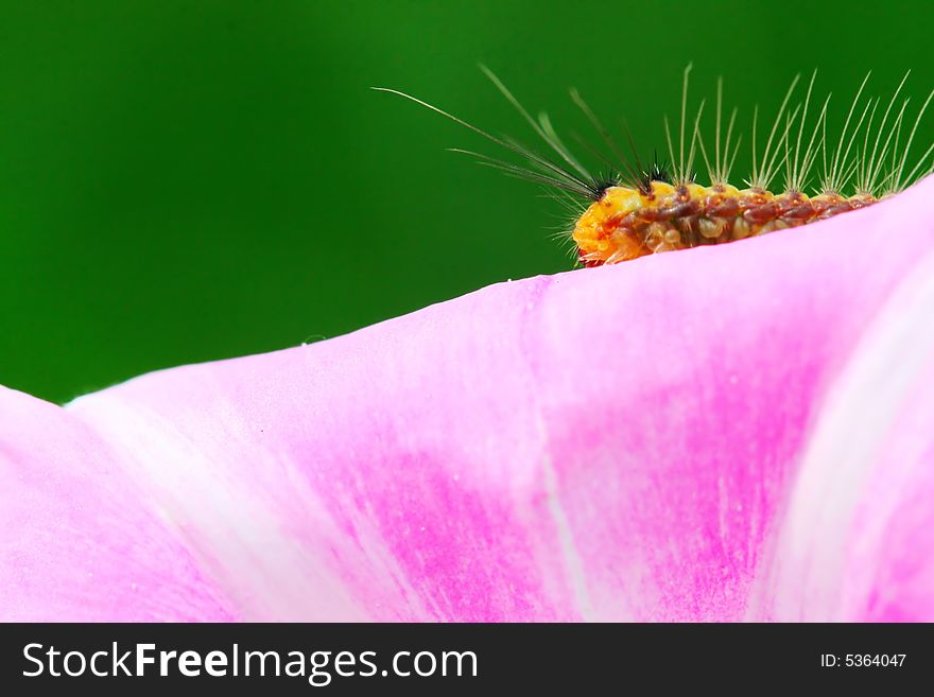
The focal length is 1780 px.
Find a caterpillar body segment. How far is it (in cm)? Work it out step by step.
Position in the image: (692, 218)
Edges: (571, 234), (875, 198)
Size in pixels = sqrt((875 - 571)^2 + (234 - 198)^2) = 306 px
Physical size: about 1.8 cm
Depth = focal length * physical size / size in pixels = 1780 * 1.8 / 306 = 10.5 cm
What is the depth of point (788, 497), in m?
0.075
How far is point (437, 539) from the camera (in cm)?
7.8
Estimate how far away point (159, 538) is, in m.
0.082
